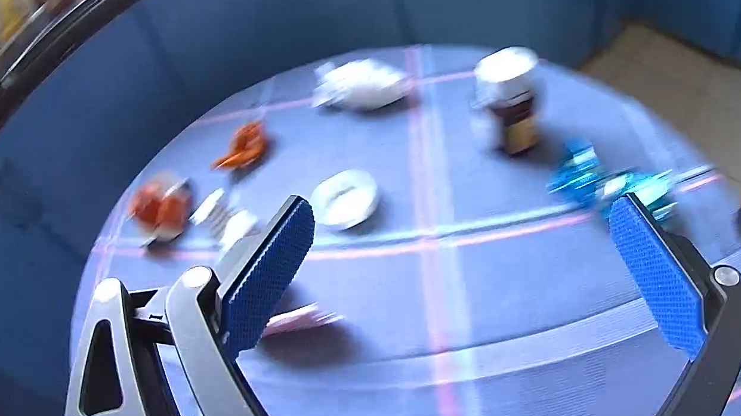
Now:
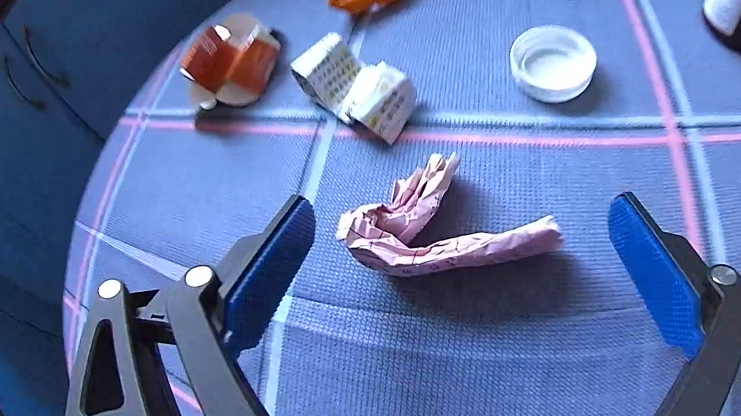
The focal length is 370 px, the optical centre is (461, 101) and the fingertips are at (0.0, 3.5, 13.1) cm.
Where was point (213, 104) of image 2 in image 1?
[154, 238]
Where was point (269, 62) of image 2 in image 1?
[184, 209]
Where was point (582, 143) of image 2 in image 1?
[360, 256]
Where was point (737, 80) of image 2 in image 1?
[502, 186]
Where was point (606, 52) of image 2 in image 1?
[392, 182]
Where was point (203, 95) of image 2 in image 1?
[146, 232]
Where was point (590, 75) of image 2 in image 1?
[372, 205]
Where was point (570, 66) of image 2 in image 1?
[356, 201]
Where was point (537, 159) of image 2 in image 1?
[332, 267]
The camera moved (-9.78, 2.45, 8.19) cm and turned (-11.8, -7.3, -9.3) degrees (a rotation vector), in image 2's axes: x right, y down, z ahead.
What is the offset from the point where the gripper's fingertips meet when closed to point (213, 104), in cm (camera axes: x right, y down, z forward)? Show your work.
Same point in image 1: (154, 238)
Lens distortion: too large to triangulate
Estimated depth ≈ 18.1 cm
Right of the camera ≈ -14.5 cm
Down from the camera ≈ 0.1 cm
From the fingertips = (right, down, depth) − fingertips = (-14.5, 0.1, 18.1) − (0.0, 3.5, 13.1) = (-14.5, -3.4, 5.0) cm
Is that point where the fingertips would close? no
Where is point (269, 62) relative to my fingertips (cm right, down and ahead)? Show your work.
Same point in image 1: (184, 209)
Lens distortion: too large to triangulate
Estimated depth ≈ 19.4 cm
Right of the camera ≈ -11.2 cm
Down from the camera ≈ -2.3 cm
From the fingertips = (right, down, depth) − fingertips = (-11.2, -2.3, 19.4) − (0.0, 3.5, 13.1) = (-11.2, -5.8, 6.3) cm
Is that point where the fingertips would close? no
